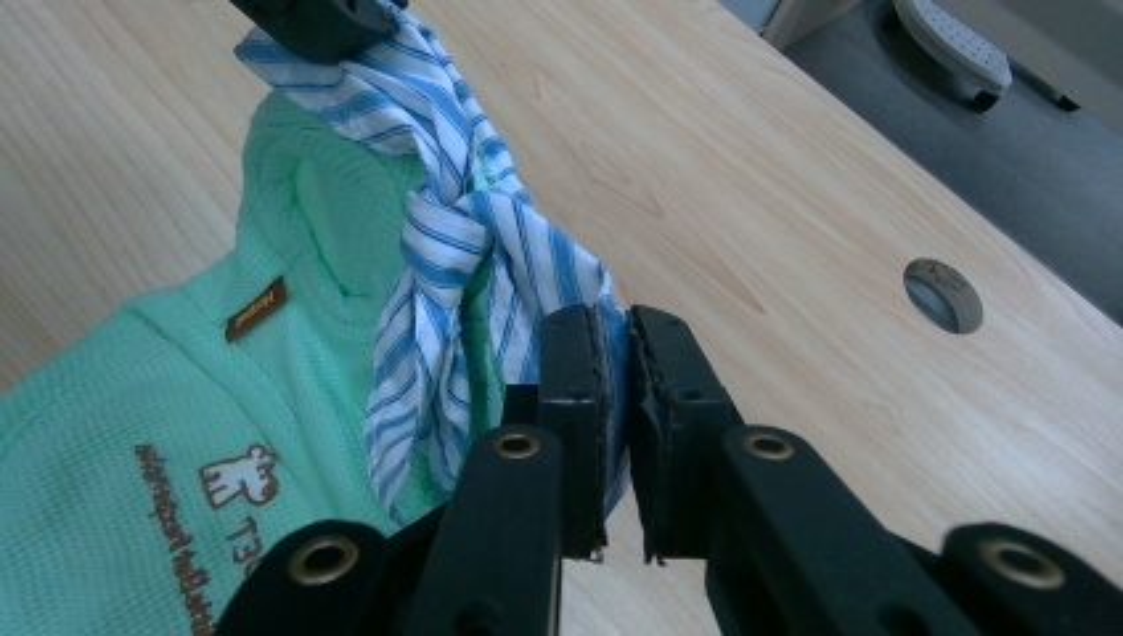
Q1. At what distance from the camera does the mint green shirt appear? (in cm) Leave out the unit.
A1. 19.8

